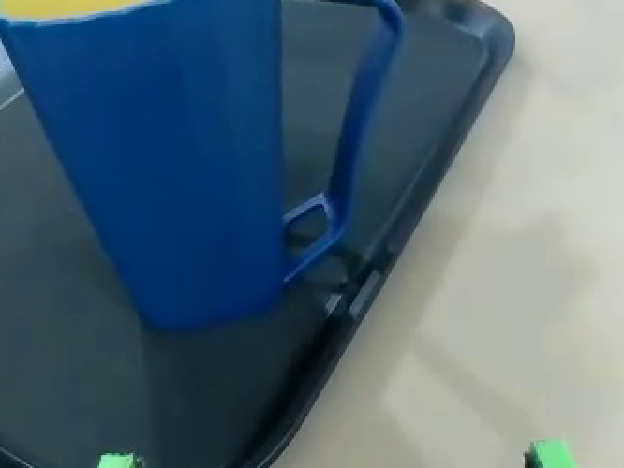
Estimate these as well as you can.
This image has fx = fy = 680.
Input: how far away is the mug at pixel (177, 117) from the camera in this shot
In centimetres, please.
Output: 16.1 cm.
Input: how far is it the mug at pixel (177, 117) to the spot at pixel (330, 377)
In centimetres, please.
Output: 9.5 cm.
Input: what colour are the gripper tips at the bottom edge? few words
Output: bright green
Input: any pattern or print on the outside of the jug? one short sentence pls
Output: No, the visible outside is plain with no print or pattern.
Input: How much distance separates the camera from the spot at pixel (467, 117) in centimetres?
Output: 28.4 cm.
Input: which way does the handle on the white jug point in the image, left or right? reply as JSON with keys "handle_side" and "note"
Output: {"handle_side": "right", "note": "the jug is blue, not white"}
